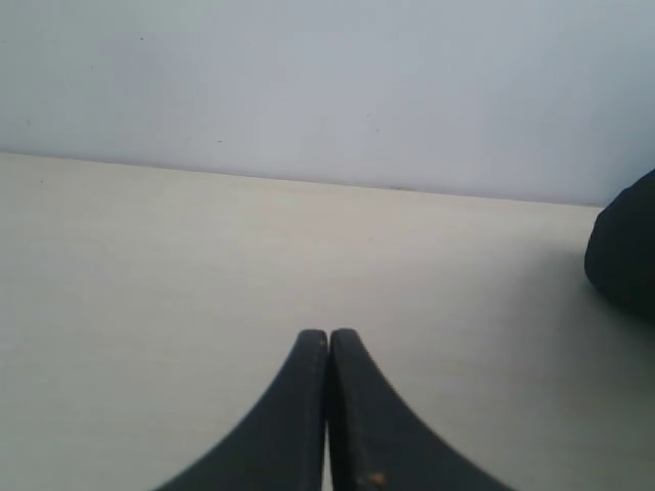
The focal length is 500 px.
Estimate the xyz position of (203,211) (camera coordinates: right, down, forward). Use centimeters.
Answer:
(-14.1, -1.6, 57.8)

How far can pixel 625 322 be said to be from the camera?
439 mm

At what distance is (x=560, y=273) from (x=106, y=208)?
48.7 centimetres

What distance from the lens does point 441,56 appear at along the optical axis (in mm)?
609

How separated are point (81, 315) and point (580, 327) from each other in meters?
0.407

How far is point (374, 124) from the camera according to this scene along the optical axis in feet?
2.140

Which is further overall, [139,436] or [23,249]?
[23,249]

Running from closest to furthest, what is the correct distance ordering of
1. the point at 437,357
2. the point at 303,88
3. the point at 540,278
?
the point at 437,357, the point at 540,278, the point at 303,88

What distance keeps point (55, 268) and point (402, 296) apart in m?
0.310

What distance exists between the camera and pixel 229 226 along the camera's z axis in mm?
547

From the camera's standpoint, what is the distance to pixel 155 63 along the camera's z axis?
0.640m

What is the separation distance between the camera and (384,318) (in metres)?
0.423

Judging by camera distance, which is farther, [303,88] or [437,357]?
[303,88]

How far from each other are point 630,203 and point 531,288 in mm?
112

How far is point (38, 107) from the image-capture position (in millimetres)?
675

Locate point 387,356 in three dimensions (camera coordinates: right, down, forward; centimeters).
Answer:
(4.6, 9.9, 38.1)

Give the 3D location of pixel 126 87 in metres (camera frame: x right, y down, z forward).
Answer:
(-0.258, -0.178, 0.657)

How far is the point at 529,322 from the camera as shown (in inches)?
16.94

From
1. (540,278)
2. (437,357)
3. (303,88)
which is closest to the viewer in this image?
(437,357)

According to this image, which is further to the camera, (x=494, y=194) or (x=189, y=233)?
(x=494, y=194)

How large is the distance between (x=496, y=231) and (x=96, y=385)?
43.9cm

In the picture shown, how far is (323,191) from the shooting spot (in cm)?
65.4

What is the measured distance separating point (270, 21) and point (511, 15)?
0.915 feet
